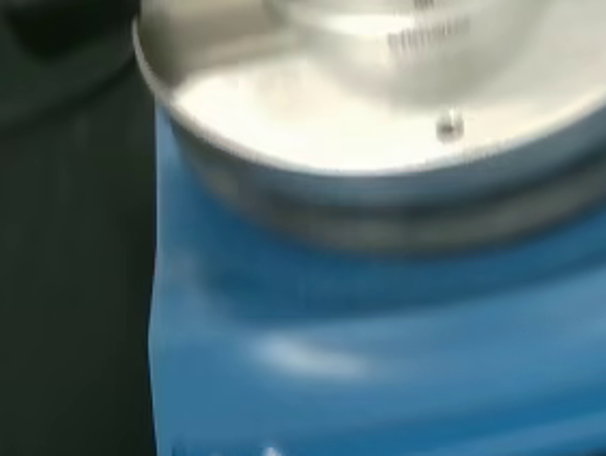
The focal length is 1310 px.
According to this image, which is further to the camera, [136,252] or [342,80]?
[136,252]

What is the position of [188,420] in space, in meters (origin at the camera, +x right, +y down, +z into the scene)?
(-0.026, 0.043, 0.292)

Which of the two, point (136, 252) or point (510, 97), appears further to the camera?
point (136, 252)

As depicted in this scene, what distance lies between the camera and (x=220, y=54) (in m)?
0.308

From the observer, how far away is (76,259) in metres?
0.407

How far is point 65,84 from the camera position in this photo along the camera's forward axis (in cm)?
46.3

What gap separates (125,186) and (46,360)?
0.068 m

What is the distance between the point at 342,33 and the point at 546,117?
0.049 metres

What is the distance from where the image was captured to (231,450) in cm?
28.7

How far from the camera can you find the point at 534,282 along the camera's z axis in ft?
0.936

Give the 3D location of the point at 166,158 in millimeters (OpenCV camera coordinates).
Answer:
(-35, -18, 341)

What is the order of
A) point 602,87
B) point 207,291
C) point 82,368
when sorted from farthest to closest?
point 82,368, point 207,291, point 602,87

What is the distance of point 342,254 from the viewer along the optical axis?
0.300 metres

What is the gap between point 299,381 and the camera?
29.0cm

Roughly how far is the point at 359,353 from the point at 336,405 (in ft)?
0.042

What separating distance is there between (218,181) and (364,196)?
0.041 metres

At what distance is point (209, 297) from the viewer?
1.007ft

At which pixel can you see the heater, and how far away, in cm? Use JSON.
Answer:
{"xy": [551, 407], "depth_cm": 27.3}
